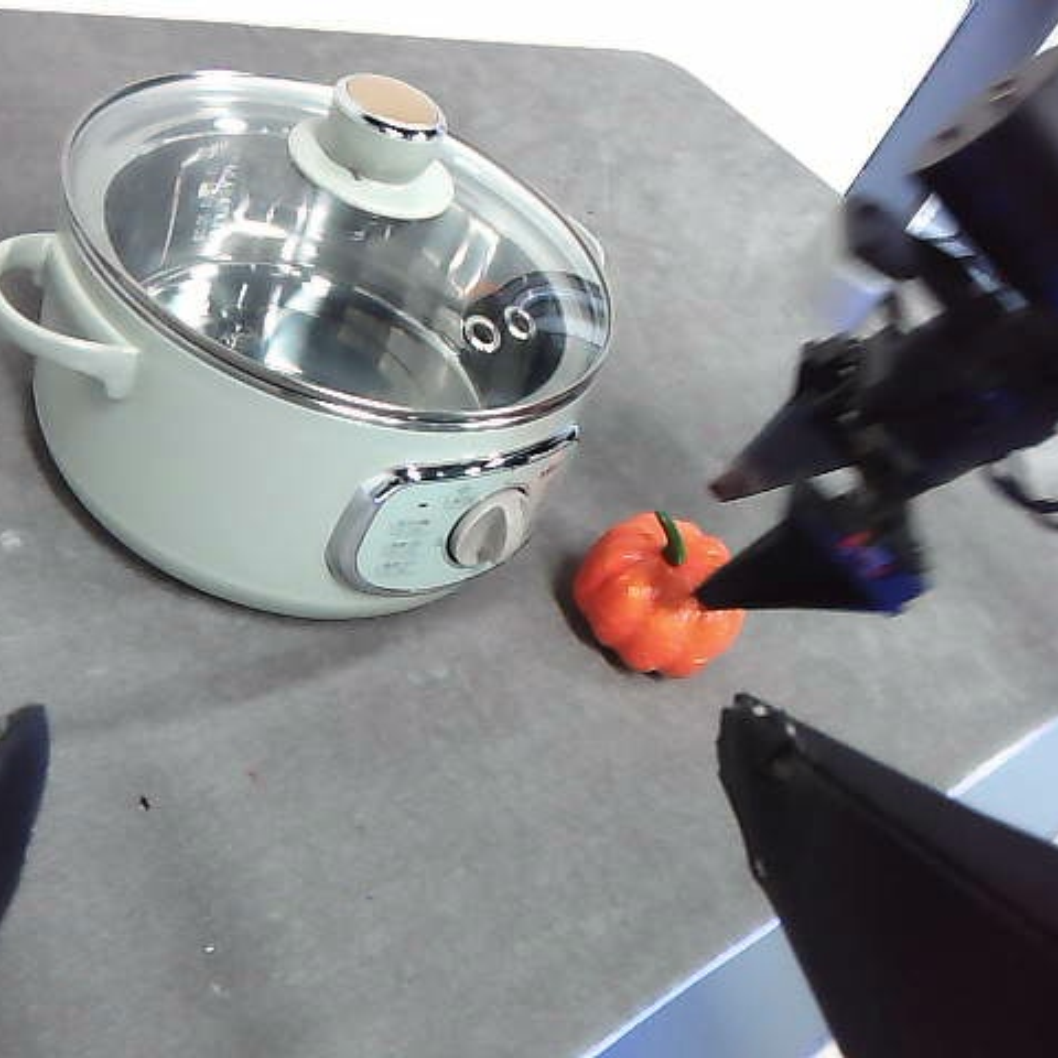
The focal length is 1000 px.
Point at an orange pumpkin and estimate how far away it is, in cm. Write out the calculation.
Location: (640, 578)
Edge pixels: (603, 535), (719, 650)
Size in the image = √((719 - 603)² + (650 - 535)²) = 163 px
Actual size ≈ 7.7 cm
Depth = focal length · actual size / size in the image = 1000 · 7.7 / 163 = 47.2 cm
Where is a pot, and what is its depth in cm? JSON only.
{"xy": [395, 419], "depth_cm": 35.2}
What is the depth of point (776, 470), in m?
0.404
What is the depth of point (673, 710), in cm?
49.0
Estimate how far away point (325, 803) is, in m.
0.399
